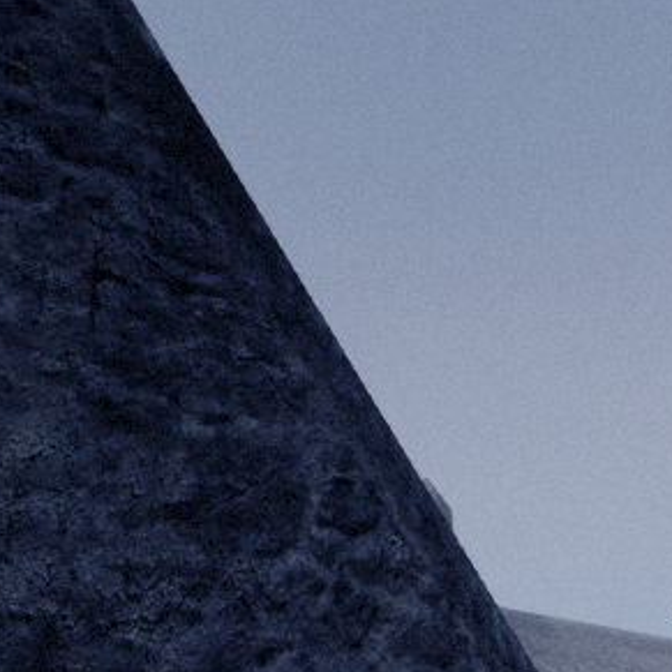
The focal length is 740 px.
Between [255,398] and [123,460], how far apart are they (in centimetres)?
50

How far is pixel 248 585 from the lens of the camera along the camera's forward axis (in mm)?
2431

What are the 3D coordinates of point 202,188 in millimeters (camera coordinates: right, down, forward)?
(-474, -561, 2739)

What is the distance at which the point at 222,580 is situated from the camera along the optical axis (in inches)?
93.7

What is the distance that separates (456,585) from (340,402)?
2.74 ft

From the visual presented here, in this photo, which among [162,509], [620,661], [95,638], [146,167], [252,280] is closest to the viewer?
[95,638]

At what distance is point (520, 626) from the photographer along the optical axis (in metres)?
31.6

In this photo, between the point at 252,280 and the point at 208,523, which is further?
the point at 252,280

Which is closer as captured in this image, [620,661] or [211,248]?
[211,248]

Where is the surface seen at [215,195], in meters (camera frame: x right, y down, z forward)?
(-0.43, -0.54, 2.77)

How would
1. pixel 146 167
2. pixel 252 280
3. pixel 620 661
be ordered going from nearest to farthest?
1. pixel 146 167
2. pixel 252 280
3. pixel 620 661

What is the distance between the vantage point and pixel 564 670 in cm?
2975

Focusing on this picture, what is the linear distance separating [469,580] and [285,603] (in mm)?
977

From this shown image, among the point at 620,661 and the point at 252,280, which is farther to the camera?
the point at 620,661

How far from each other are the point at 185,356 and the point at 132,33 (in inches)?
50.1

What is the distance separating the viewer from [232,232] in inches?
109

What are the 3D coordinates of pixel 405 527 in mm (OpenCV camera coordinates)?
(282, 680, 2923)

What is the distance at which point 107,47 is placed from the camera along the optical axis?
104 inches

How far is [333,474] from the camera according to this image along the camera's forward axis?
2.77 m

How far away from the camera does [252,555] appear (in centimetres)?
247

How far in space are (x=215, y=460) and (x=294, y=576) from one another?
1.46ft

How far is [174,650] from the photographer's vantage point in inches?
88.1

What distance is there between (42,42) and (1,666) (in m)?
1.78
